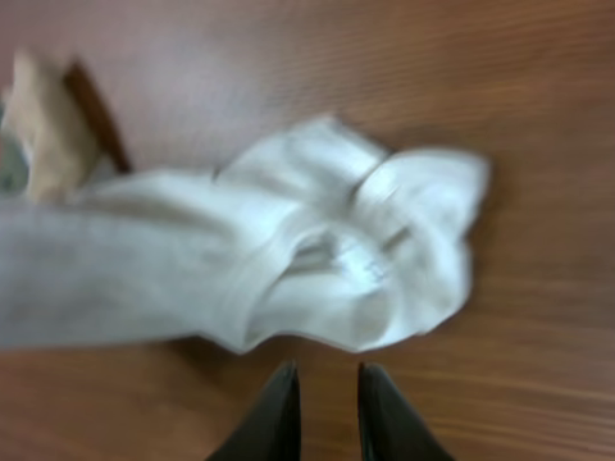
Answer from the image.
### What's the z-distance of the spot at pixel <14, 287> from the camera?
26.0 cm

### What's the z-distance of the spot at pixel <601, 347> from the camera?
16.4 cm

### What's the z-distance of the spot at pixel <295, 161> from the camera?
20.5 cm

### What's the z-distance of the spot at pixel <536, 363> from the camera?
17.7 cm

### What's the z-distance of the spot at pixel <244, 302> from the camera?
22.5 cm

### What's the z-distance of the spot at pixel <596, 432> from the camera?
17.1 cm

